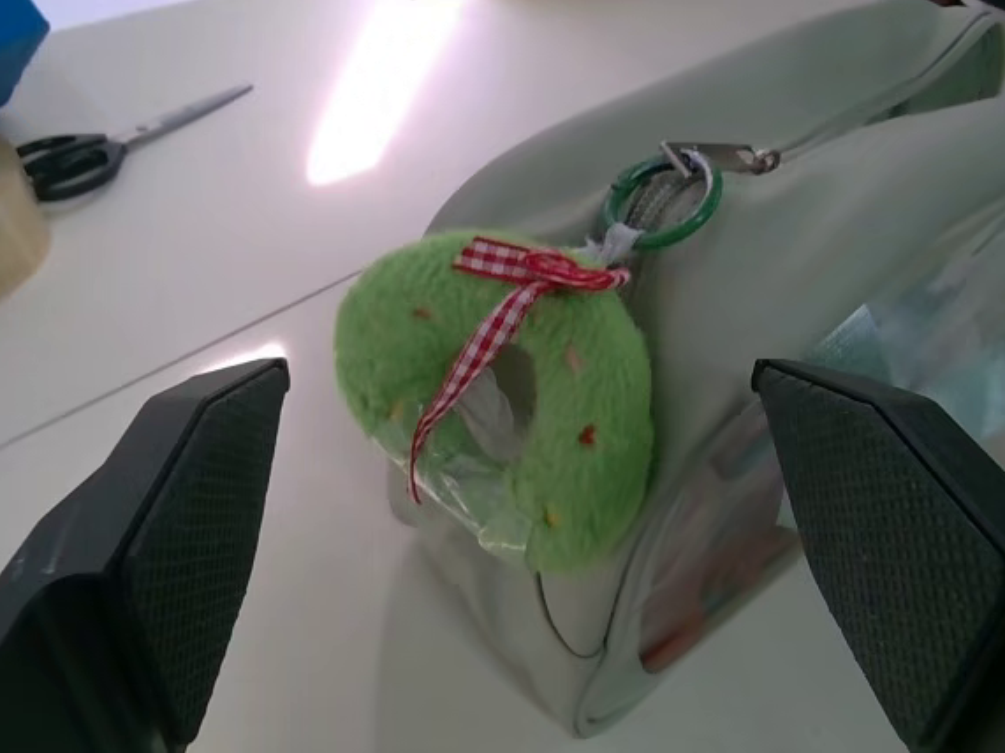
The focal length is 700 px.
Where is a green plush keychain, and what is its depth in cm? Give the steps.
Location: (453, 305)
Opposite edges: (494, 238), (494, 544)
Size in the image = 544 - 238 = 306 px
Real size: about 6.1 cm
Depth = focal length * real size / size in the image = 700 * 6.1 / 306 = 14.0 cm
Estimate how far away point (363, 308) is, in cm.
14.3
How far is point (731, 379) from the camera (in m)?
0.12
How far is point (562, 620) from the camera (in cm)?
15.9
